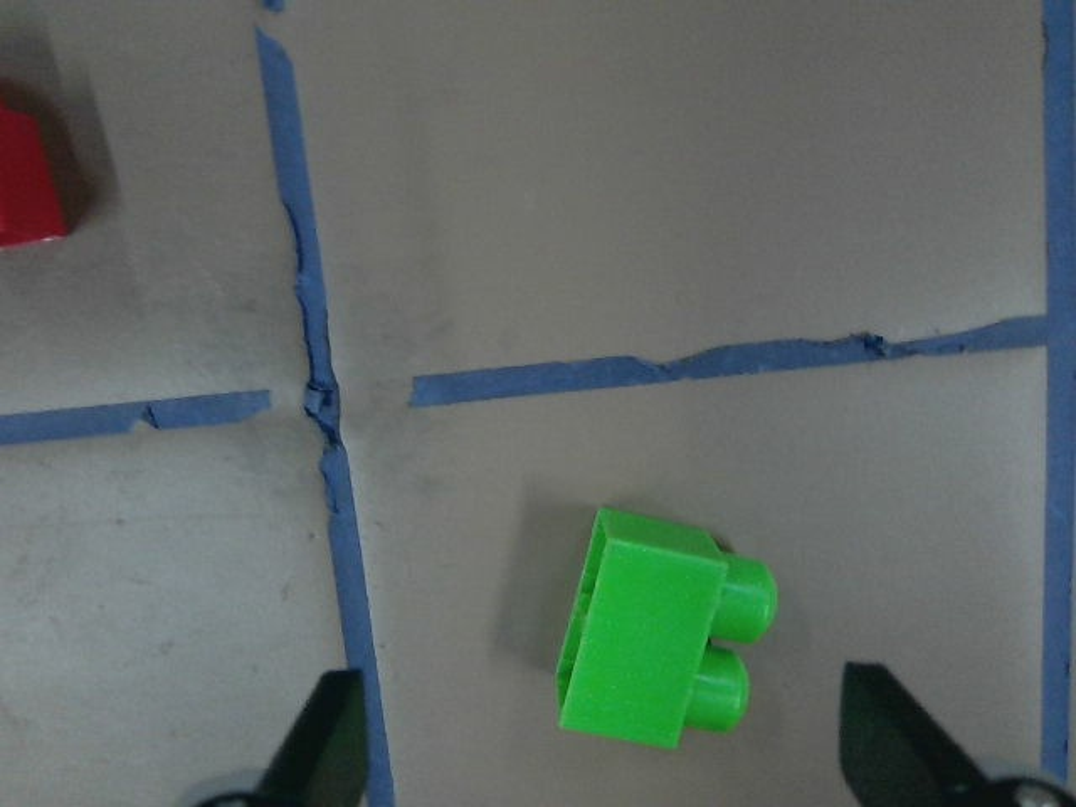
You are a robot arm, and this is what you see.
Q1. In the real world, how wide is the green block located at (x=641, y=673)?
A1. Approximately 5.6 cm.

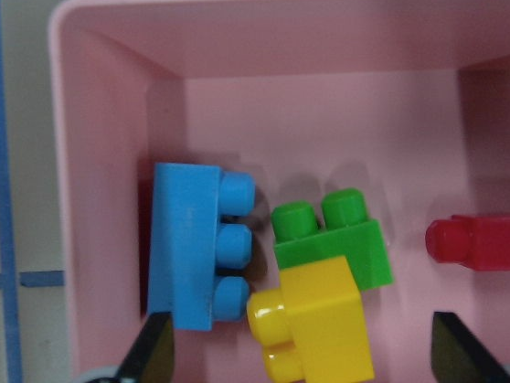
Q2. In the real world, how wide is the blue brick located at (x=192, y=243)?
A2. Approximately 6.1 cm.

